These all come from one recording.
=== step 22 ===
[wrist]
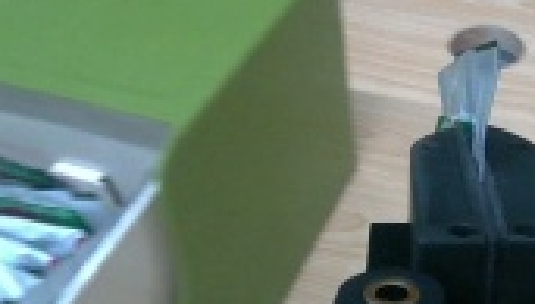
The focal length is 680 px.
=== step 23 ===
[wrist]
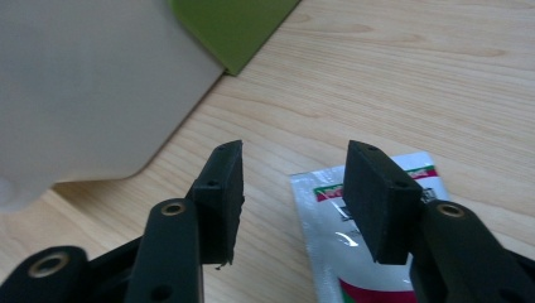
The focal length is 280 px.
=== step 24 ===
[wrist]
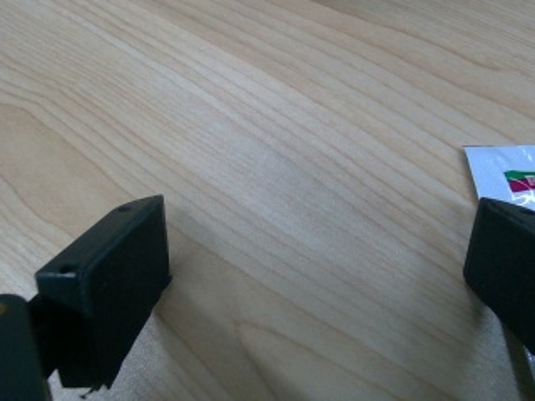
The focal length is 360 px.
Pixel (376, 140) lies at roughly 12.0 centimeters from the camera.
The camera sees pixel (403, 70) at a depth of 13.3 centimeters.
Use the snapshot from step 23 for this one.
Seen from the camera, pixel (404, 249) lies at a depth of 7.4 centimeters.
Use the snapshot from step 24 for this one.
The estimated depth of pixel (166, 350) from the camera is 9.2 centimeters.
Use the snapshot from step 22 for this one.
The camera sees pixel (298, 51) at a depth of 27.3 centimeters.
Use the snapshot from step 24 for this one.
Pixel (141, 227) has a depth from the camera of 7.7 centimeters.
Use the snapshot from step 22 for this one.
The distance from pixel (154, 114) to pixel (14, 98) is 7.5 centimeters.
